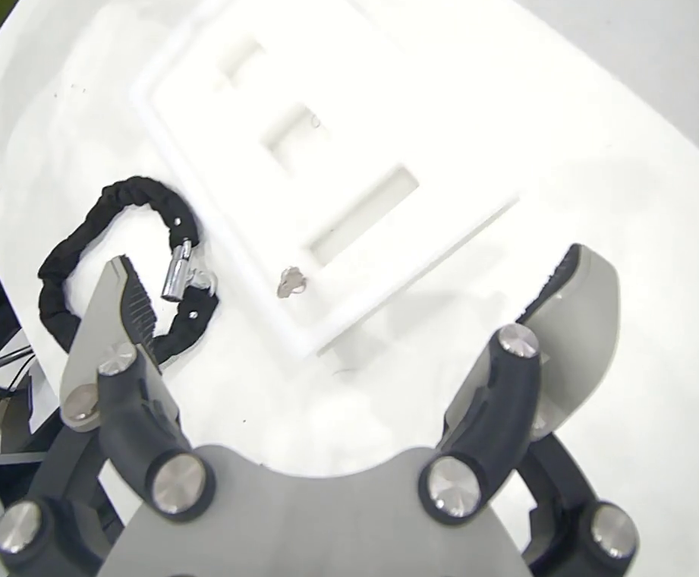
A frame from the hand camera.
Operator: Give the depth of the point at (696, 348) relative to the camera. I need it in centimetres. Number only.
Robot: 24.4
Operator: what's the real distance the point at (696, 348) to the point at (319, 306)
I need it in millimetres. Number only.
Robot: 258
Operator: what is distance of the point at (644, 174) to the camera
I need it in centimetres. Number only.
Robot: 24.1
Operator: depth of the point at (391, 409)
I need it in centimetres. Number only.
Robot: 30.4
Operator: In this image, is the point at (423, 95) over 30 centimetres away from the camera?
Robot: no
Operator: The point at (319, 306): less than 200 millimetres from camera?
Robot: no
